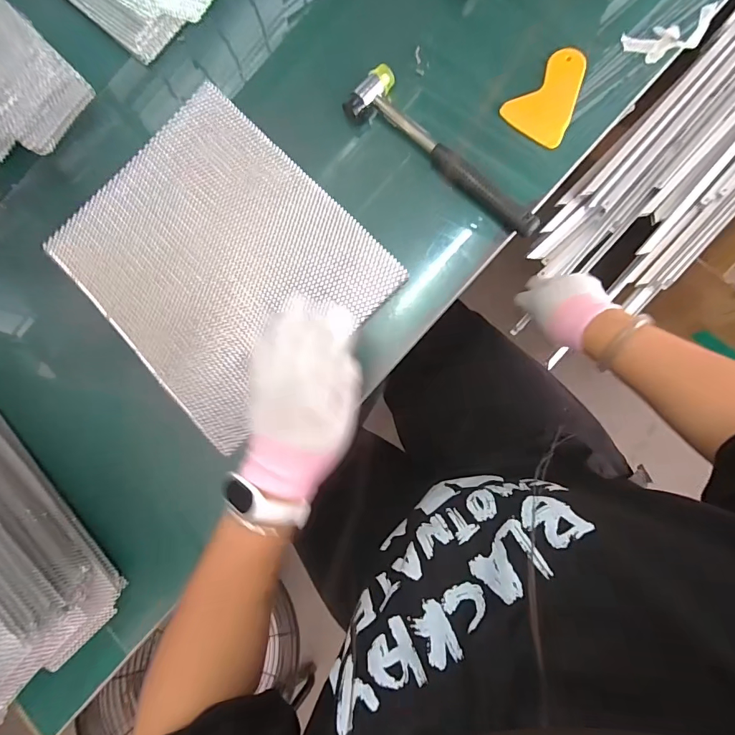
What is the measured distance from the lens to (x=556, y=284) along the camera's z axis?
0.53m

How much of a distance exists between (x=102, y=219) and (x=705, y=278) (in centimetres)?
85.0

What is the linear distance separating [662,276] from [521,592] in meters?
0.53

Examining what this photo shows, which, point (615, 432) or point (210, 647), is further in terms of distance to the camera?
point (615, 432)

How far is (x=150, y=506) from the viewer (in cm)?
52.9

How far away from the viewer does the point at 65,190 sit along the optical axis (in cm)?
52.3

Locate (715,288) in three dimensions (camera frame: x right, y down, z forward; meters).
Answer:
(0.542, -0.123, 0.633)

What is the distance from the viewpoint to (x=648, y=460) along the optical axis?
3.373 ft

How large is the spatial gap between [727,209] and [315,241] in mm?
572

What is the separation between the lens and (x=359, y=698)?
0.23m

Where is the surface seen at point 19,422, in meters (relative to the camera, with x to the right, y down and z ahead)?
(-0.405, 0.064, 0.473)

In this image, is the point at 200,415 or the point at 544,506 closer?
the point at 544,506

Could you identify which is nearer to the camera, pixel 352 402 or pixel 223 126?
pixel 352 402

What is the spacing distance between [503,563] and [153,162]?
1.755ft

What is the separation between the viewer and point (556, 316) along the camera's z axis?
1.663ft

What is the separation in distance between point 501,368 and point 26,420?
1.934 feet

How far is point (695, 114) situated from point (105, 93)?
0.80m

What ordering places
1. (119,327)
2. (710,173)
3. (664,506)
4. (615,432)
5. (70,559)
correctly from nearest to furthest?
(664,506)
(70,559)
(119,327)
(710,173)
(615,432)

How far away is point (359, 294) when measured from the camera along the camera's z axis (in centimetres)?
42.5

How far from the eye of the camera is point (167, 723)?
0.952 feet

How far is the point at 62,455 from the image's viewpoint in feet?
1.58

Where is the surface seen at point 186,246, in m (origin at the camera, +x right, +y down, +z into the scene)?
(-0.206, -0.138, 0.462)

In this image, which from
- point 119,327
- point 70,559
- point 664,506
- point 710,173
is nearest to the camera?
point 664,506
